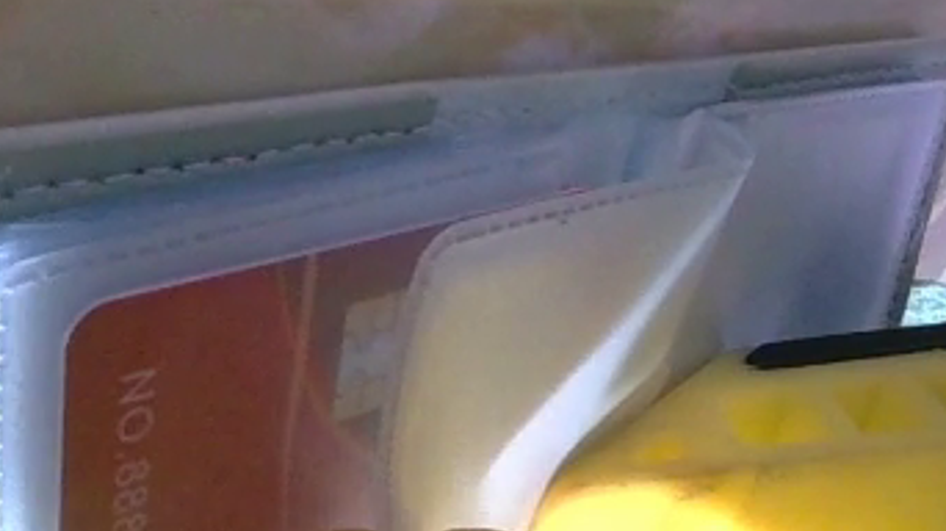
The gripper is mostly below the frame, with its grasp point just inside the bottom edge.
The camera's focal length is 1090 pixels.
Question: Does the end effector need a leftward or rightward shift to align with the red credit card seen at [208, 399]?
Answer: Pretty sure it's left.

